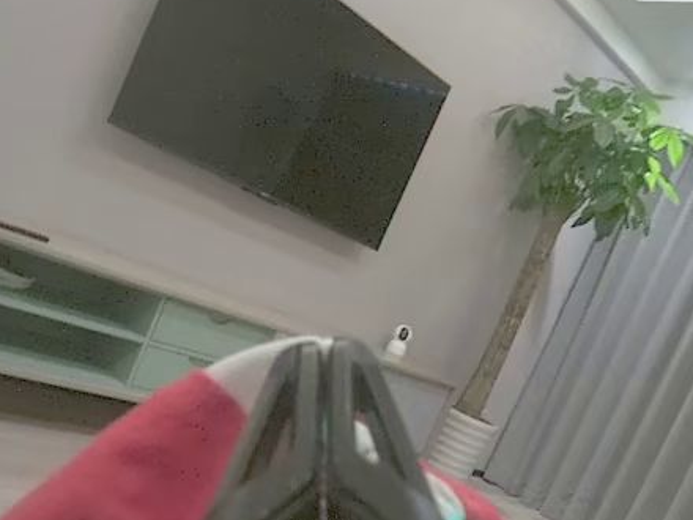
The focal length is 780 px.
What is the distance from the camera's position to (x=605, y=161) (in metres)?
3.341

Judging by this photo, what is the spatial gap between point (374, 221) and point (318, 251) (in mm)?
248

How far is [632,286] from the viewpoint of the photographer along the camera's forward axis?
4024mm

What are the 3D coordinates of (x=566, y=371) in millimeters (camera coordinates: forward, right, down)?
(4107, 1153, 587)

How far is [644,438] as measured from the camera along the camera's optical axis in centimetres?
371.1

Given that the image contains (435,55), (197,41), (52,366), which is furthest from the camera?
(435,55)

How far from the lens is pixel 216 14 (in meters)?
2.435

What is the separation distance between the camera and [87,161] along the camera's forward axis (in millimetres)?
2373

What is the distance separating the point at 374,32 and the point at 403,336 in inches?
51.16

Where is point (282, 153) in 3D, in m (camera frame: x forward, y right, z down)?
(2.713, -0.222, -0.366)

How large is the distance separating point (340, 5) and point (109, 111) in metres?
0.882

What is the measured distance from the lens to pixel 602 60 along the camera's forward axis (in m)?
3.785

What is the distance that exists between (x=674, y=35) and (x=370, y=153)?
5.720 feet

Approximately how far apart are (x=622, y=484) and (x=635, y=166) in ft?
4.939

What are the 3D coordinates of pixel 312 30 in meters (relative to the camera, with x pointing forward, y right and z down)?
(2.663, -0.116, -0.770)

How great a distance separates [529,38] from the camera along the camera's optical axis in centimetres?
343.0

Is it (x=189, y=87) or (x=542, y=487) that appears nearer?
(x=189, y=87)

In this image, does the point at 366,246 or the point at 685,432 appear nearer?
the point at 366,246

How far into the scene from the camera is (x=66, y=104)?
2.298 metres

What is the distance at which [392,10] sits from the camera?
2940mm

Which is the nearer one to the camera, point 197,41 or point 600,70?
point 197,41

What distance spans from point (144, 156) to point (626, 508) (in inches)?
107.95

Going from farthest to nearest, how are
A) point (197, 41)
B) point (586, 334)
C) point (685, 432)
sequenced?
point (586, 334), point (685, 432), point (197, 41)
